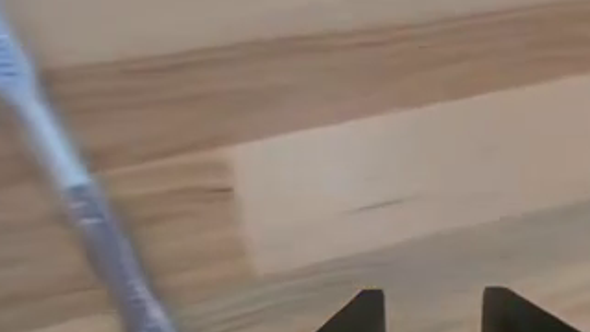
Find the distance between the point at 155,290 and the camera.
=> Approximately 19.5 centimetres.
How far is the point at 351,104 from where the picture was taken?
=> Close to 20.9 centimetres.
The point at 522,205: more than 9 centimetres from the lens or not?
=> Yes.
Find the distance between the point at 393,281 and the camera.
=> 19.7 centimetres.
Give me the direct distance from the point at 351,104 to the point at 174,63.
=> ~6.1 centimetres
